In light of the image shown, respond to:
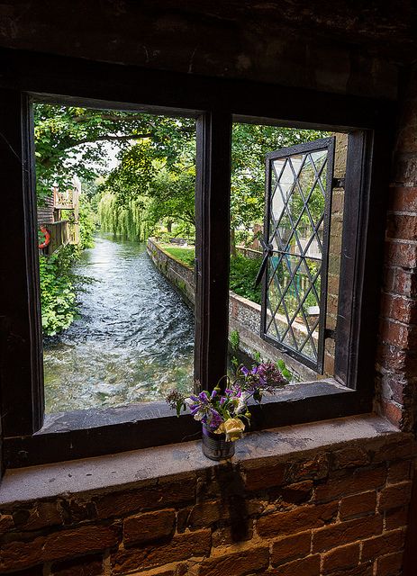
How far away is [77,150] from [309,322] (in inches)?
205

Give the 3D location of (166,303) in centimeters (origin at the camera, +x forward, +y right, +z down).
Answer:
(955, -100, 37)

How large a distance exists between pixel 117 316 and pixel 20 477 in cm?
728

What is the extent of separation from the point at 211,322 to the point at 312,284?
129cm

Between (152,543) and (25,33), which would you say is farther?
(152,543)

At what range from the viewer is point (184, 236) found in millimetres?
12031

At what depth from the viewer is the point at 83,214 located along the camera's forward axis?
16.5 meters

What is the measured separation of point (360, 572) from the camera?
1628 millimetres

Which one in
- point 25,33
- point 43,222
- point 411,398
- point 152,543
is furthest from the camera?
point 43,222

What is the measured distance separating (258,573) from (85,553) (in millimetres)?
646

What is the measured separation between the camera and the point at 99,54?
118cm

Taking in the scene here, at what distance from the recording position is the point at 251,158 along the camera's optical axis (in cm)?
708

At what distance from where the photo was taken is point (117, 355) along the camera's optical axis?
6465 mm

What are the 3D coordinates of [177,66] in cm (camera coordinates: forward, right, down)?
(126, -10, -69)

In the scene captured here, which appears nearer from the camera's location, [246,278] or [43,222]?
[246,278]

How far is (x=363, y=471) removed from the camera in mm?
1562

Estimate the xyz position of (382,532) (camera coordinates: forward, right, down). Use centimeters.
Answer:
(163, 70, 99)

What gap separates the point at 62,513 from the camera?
47.7 inches

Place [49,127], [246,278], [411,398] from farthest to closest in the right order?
[246,278] > [49,127] > [411,398]

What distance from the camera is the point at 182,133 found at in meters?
6.52

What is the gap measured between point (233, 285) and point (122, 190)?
10.6ft

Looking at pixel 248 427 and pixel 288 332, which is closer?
pixel 248 427

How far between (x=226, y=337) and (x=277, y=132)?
6.20 m
